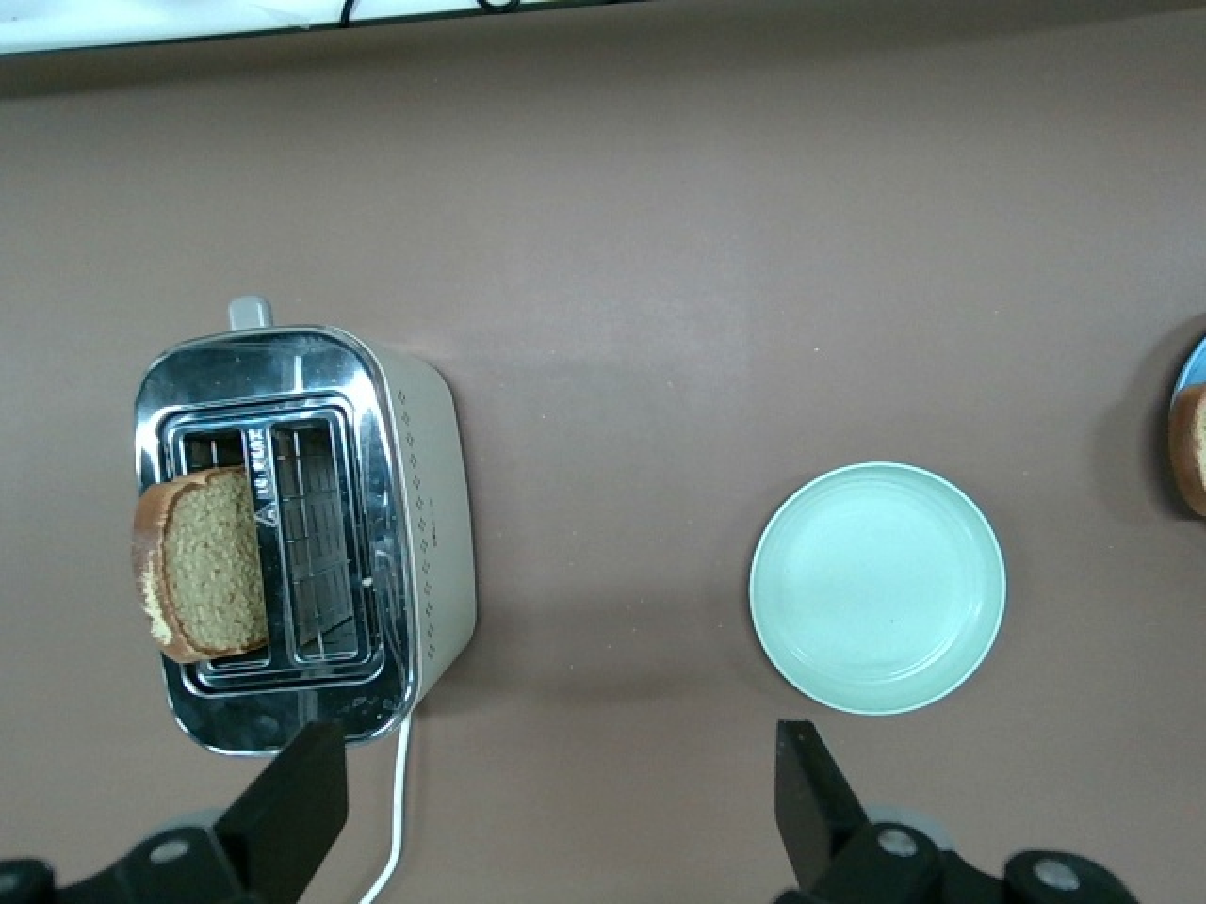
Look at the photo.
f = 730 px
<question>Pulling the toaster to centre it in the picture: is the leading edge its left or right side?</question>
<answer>Right.</answer>
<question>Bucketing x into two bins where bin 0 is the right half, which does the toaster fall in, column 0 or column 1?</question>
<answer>Column 1.</answer>
